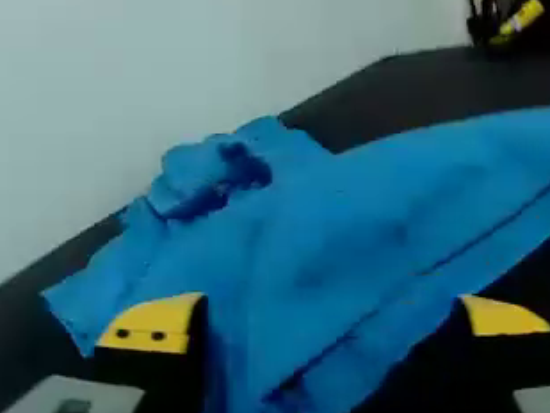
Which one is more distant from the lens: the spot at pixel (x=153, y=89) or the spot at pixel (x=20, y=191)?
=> The spot at pixel (x=153, y=89).
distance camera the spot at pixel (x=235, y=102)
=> ~0.542 m.
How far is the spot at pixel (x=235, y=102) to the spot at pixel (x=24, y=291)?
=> ~0.392 m.
